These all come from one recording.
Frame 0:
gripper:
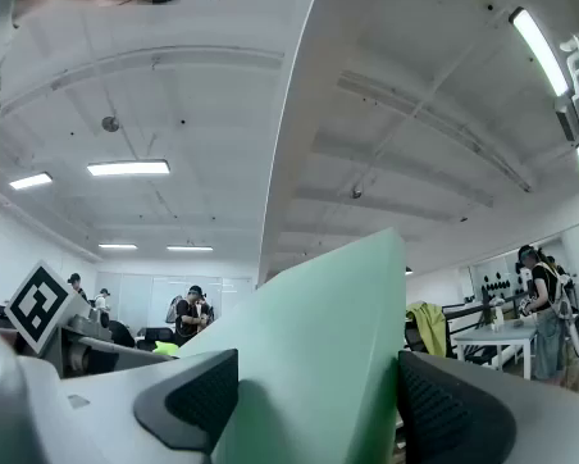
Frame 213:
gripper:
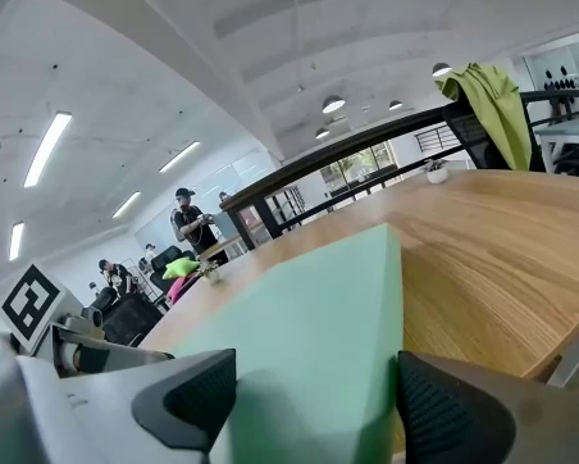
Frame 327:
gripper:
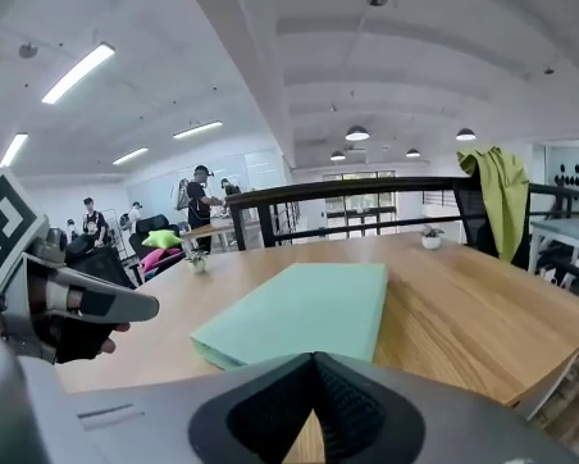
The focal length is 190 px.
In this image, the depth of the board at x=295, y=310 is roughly 0.26 meters.
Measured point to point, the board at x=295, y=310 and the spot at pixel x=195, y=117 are 5.67 meters apart.
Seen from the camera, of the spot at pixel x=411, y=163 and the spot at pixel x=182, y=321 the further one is the spot at pixel x=411, y=163.
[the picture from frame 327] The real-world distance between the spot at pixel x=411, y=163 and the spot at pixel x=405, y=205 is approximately 1.74 meters.
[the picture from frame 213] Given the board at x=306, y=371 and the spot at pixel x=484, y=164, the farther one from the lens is the spot at pixel x=484, y=164.
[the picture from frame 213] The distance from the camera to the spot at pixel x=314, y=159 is 0.85 meters.
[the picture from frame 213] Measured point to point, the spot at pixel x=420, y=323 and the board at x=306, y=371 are 0.13 meters apart.
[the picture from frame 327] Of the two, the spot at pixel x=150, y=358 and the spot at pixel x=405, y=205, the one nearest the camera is the spot at pixel x=150, y=358.
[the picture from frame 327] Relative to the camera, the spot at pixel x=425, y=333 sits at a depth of 0.21 meters.
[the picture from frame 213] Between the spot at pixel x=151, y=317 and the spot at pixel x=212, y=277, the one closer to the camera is the spot at pixel x=212, y=277.
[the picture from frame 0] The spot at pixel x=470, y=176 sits 3.04 meters from the camera.
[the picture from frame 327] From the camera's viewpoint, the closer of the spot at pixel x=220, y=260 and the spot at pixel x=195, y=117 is the spot at pixel x=220, y=260.
